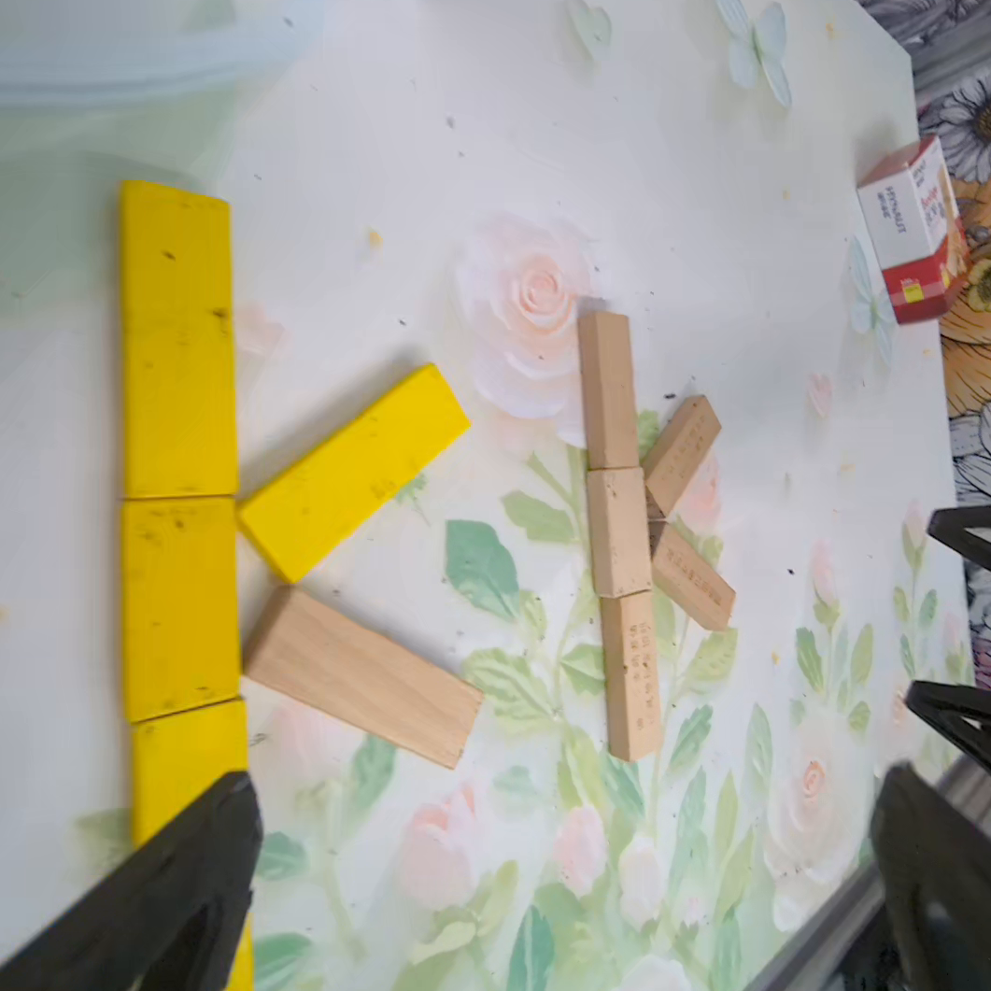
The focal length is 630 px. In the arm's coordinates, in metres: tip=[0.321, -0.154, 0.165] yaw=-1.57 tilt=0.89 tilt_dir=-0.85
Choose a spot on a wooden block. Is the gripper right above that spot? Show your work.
Wooden block: pixel (323, 660)
Where the gripper would land: (264, 646)
Error right in the image ≈ 0.019 m
Error up in the image ≈ -0.007 m
Image right, in the arm's axes = (cos(yaw), sin(yaw)) = (cos(-1.57), sin(-1.57)) = (0.001, -1.000)
Image up, in the arm's axes = (-sin(yaw), cos(yaw)) = (1.000, 0.001)
Move = error right × image right + error up × image up = 0.019 × (0.001, -1.000) + (-0.007) × (1.000, 0.001) = (-0.007, -0.019) m
Target = tip + move = (0.321, -0.154) + (-0.007, -0.019) = (0.314, -0.173) m
Length of the move = √((-0.007)² + (-0.019)²) = 0.02025 m
Lined up (within 0.02 m)? 0.02025 ≥ 0.02, so no
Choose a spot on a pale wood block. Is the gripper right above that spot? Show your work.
Pale wood block: pixel (628, 625)
Where the gripper would land: (264, 646)
Error right in the image ≈ 0.169 m
Error up in the image ≈ -0.014 m (as if seen from straight overhead; perspective puts the point's pixel above the landing spot)
Image right, in the arm's axes = (cos(yaw), sin(yaw)) = (cos(-1.57), sin(-1.57)) = (0.001, -1.000)
Image up, in the arm's axes = (-sin(yaw), cos(yaw)) = (1.000, 0.001)
Move = error right × image right + error up × image up = 0.169 × (0.001, -1.000) + (-0.014) × (1.000, 0.001) = (-0.014, -0.169) m
Target = tip + move = (0.321, -0.154) + (-0.014, -0.169) = (0.307, -0.323) m
Length of the move = √((-0.014)² + (-0.169)²) = 0.170 m
Lined up (within 0.02 m)? 0.170 ≥ 0.02, so no
